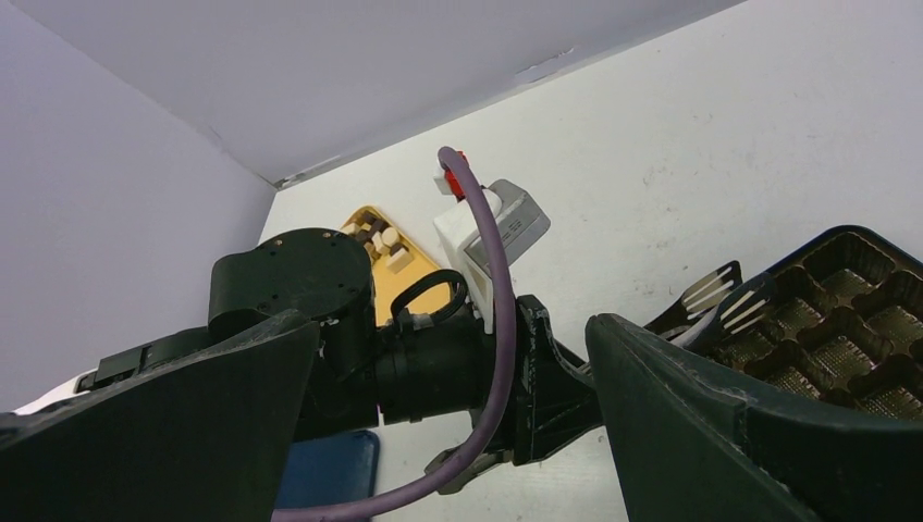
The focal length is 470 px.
viewer distance to the compartmented box at (835,343): 36.4 centimetres
the compartmented box at (835,343) L-R distance from jaws: 29.7 centimetres right
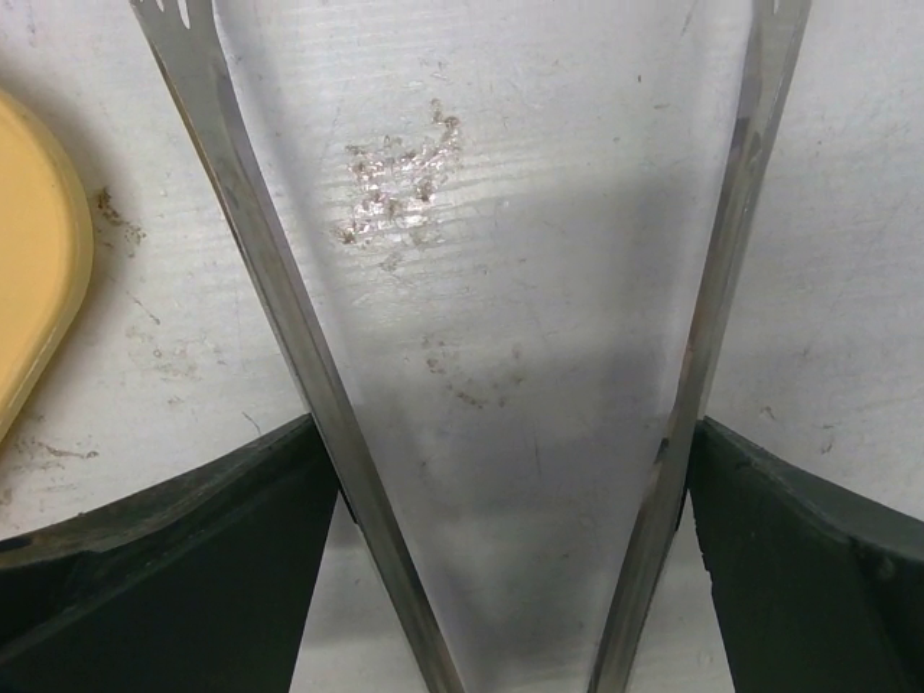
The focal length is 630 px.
viewer distance to the yellow tray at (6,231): 14.0 centimetres
the yellow tray L-R distance from jaws: 11.4 centimetres left
